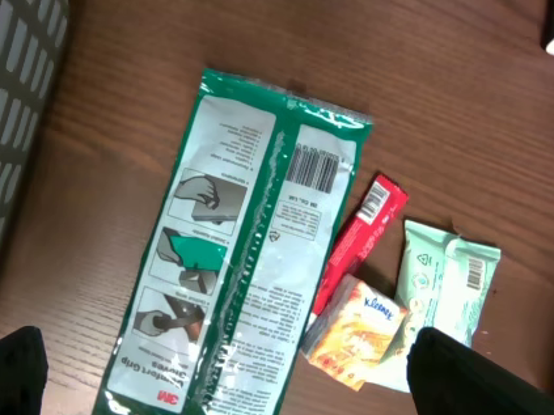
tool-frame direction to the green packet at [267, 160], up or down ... Down.
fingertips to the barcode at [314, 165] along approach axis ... 236 millimeters.
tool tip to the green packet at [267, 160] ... 242 millimeters.
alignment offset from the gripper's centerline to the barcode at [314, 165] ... 69 millimeters right / 49 millimeters down.
